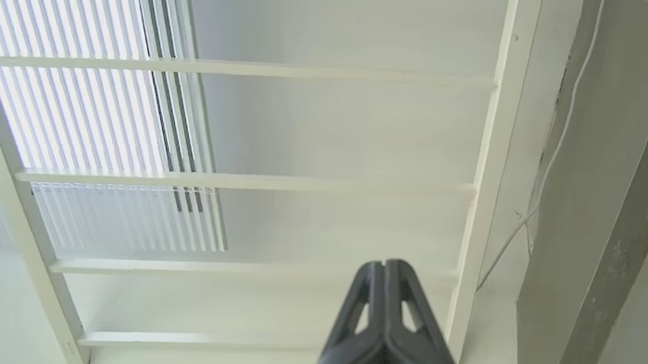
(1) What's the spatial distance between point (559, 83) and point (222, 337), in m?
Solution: About 0.896 m
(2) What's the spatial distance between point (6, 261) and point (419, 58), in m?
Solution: About 1.104 m
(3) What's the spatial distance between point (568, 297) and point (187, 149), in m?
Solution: About 0.770 m
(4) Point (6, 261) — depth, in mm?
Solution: About 1163 mm
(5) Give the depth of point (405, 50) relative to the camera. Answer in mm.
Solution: About 896 mm
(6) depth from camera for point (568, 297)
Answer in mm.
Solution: About 762 mm
